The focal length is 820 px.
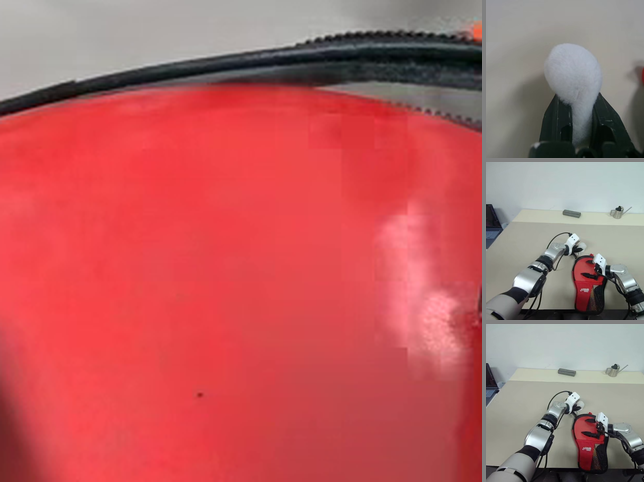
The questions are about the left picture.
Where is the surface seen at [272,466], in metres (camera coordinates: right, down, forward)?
(0.003, 0.026, 0.094)

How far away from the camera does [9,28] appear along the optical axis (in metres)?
0.167

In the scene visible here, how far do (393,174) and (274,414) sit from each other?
0.128ft

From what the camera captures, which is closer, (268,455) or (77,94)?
(268,455)

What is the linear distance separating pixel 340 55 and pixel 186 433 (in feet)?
0.221

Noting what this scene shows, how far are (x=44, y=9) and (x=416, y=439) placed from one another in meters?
0.119

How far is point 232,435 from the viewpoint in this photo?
9.6 centimetres

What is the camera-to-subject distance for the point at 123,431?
9.4 centimetres

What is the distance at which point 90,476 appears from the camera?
9.1 cm

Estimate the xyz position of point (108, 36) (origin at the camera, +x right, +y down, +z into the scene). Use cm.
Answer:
(-2.7, -4.2, 16.5)

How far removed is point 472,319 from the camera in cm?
10.8

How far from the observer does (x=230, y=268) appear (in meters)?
0.109

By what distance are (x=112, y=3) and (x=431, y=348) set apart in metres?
0.104

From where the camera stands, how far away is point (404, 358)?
0.104m

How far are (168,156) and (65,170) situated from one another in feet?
0.048

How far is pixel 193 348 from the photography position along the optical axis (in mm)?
102

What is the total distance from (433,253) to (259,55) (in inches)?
1.74

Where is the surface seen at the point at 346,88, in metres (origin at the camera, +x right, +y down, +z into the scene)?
(0.017, -0.025, 0.135)

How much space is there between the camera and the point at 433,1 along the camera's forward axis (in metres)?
0.169
